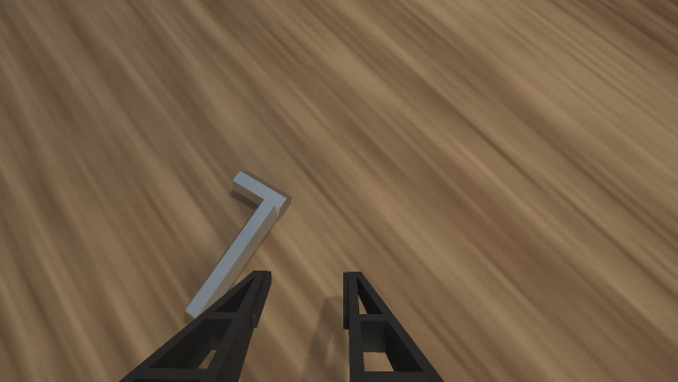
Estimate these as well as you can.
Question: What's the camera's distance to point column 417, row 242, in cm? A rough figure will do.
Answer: 13 cm

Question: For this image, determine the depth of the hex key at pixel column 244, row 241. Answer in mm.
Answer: 119 mm

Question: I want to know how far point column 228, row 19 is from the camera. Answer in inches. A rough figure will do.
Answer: 6 in

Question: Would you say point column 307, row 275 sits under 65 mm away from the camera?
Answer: no

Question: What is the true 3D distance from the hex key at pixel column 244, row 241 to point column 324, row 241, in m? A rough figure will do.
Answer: 0.03 m

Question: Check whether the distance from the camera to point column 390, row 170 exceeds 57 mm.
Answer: yes

